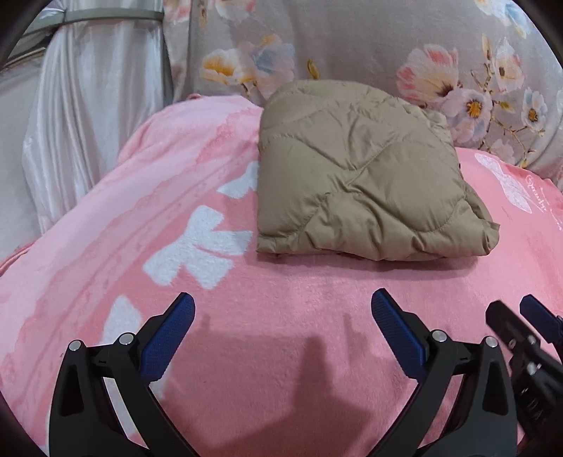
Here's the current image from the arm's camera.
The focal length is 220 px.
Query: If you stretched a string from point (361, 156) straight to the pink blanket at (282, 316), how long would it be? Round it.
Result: 6 in.
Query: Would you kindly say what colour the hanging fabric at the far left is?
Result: The hanging fabric at the far left is light grey.
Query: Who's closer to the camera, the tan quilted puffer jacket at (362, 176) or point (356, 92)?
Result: The tan quilted puffer jacket at (362, 176).
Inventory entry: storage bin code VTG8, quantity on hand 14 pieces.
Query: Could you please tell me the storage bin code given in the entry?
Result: VTG8
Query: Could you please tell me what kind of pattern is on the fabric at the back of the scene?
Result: Large flowers
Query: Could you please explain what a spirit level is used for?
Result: A spirit level is used to check whether a surface is perfectly horizontal or vertical.
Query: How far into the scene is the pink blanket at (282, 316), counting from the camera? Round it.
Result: 6 in.
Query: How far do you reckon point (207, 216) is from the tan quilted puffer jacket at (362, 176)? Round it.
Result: 7 in.
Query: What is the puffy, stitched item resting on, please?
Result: A soft blanket
